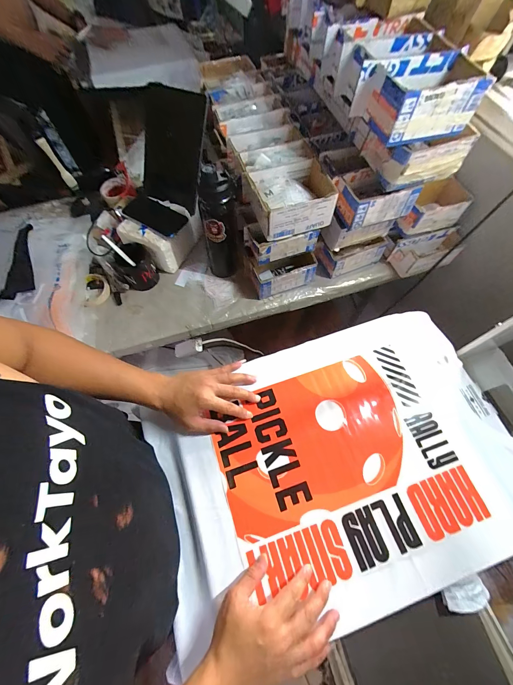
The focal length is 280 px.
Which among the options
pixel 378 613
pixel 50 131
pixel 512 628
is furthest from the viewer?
pixel 50 131

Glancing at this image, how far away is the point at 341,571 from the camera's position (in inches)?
15.22

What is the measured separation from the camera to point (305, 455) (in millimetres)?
450

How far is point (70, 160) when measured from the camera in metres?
1.287

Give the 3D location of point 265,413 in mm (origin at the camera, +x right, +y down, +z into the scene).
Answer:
(16, 123, 481)

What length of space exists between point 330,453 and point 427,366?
0.832 ft

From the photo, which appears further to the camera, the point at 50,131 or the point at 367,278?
the point at 50,131

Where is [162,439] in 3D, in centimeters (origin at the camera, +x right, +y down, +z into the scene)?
(-16.1, 16.5, 47.3)

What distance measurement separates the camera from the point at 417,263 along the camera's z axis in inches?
28.06

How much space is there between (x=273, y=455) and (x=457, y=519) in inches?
11.27

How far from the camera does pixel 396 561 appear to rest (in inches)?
15.30

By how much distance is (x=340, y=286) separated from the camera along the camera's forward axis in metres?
0.761

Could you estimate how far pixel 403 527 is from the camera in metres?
0.407

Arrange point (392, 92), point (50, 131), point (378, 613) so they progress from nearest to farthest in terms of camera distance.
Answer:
1. point (378, 613)
2. point (392, 92)
3. point (50, 131)

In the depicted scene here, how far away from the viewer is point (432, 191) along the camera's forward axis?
727 millimetres

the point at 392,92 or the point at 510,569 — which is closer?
the point at 392,92

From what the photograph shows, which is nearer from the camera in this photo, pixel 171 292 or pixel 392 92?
pixel 392 92

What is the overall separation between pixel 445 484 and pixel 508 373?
0.369 meters

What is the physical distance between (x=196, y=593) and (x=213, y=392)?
0.887ft

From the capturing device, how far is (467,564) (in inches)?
15.27

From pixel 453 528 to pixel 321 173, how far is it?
27.90 inches

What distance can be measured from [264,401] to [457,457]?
0.324 metres

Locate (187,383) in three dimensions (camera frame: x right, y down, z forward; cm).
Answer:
(-11.6, 6.9, 46.3)
